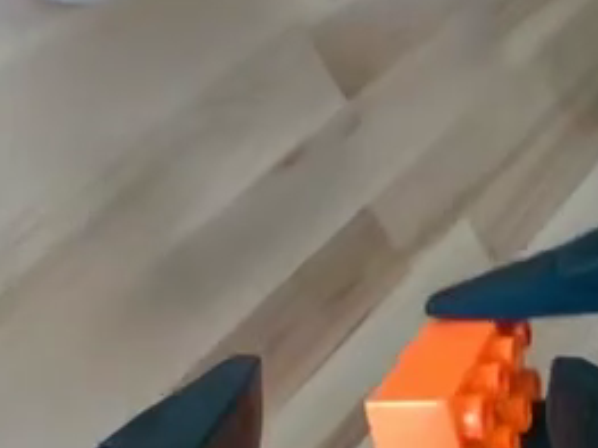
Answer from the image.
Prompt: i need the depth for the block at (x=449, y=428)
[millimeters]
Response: Looks like 167 mm.

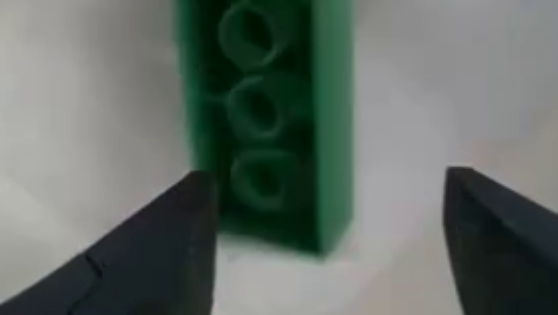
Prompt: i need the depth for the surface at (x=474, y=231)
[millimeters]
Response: Looks like 93 mm.

